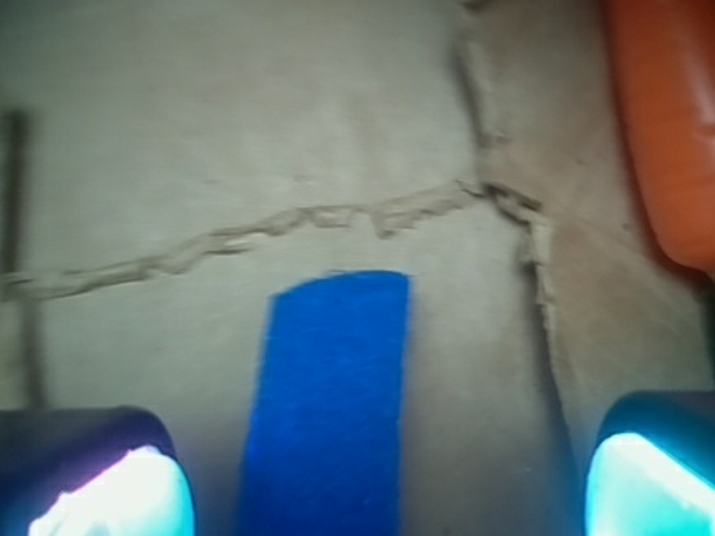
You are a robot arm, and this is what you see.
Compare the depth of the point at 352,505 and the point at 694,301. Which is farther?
the point at 694,301
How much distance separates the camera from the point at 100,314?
around 111 millimetres
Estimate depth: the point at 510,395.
around 114 millimetres
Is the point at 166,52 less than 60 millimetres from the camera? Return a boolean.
false
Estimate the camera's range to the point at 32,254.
around 112 millimetres
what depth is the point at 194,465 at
around 109 millimetres
